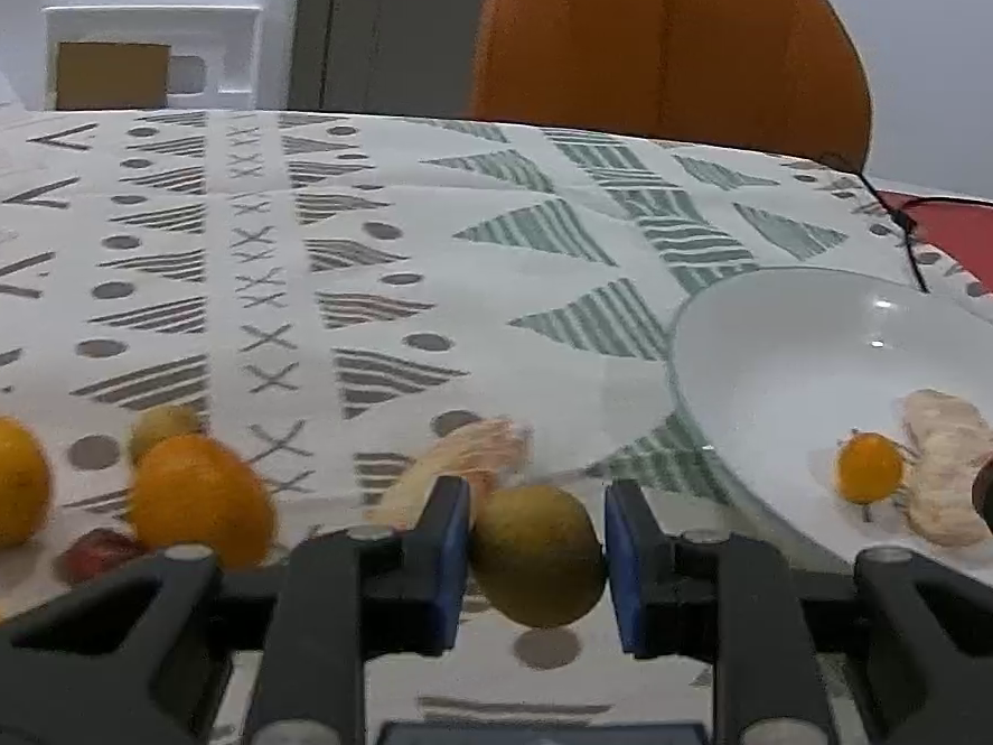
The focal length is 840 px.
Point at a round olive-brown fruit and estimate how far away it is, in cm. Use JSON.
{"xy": [539, 555], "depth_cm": 12.8}
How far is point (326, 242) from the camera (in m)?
0.376
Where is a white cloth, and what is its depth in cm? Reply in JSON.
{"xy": [347, 272], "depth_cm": 35.9}
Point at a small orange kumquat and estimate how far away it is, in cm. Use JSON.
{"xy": [869, 467], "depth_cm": 27.6}
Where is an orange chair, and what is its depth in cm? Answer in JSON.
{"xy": [668, 33], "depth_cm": 86.1}
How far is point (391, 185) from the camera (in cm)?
44.5
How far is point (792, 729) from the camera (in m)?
0.061
